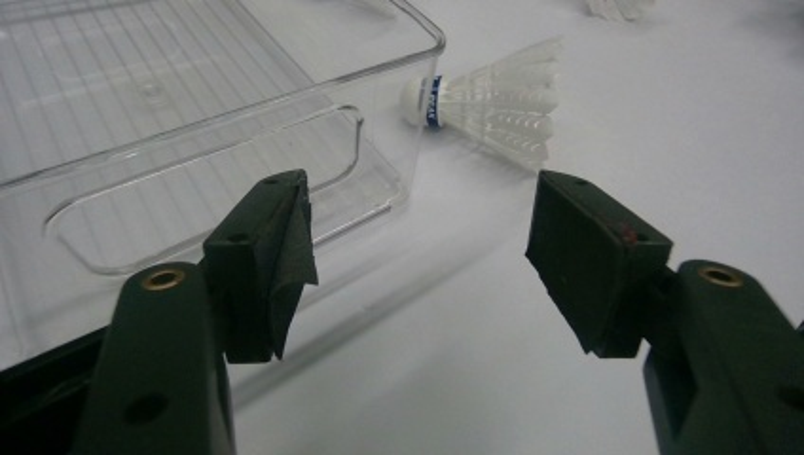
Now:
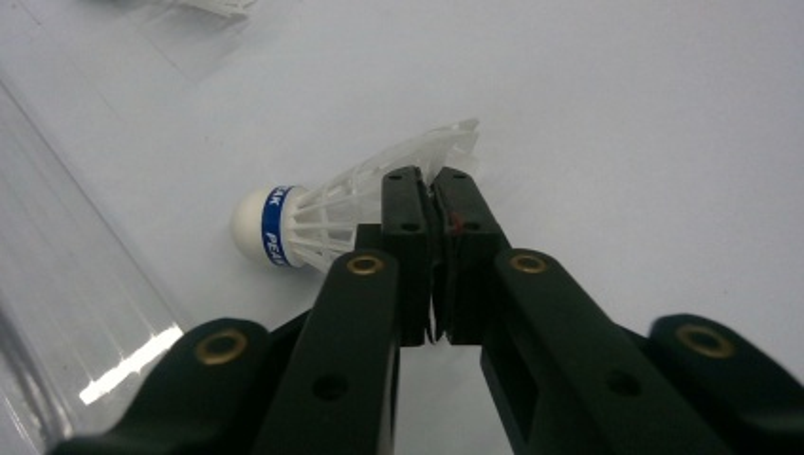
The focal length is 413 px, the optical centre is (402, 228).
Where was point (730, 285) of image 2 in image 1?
[694, 185]
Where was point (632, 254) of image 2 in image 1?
[634, 161]
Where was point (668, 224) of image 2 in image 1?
[655, 152]
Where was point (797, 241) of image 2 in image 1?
[731, 173]
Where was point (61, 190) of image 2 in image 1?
[280, 72]
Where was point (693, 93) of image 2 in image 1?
[667, 98]
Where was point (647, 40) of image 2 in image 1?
[639, 70]
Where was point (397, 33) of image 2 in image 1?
[489, 40]
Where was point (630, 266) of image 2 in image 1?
[633, 166]
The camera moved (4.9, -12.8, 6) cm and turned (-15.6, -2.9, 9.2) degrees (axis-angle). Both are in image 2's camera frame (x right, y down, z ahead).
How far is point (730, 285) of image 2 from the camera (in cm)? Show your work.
In image 1: (694, 185)
Lens distortion: small
With the camera's turn undone = (694, 185) rotated by (15.6, 2.9, -9.2) degrees = (733, 5)
Disparity in y = 5 - 285 = -280 px
Pixels from centre = 5 - 228 = -223 px
Depth = (focal length · move down - pixels from centre · move ahead) / disparity = (413 · (-12.8) - (-223) · 6) / (-280) = (-5286.4 - (-1338)) / (-280) = -3948.4 / (-280) = 14.1 cm
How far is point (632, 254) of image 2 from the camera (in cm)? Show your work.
In image 1: (634, 161)
Lens distortion: small
With the camera's turn undone = (634, 161) rotated by (15.6, 2.9, -9.2) degrees = (663, -12)
Disparity in y = -12 - 254 = -266 px
Pixels from centre = -12 - 228 = -240 px
Depth = (focal length · move down - pixels from centre · move ahead) / disparity = (413 · (-12.8) - (-240) · 6) / (-266) = (-5286.4 - (-1440)) / (-266) = -3846.4 / (-266) = 14.5 cm
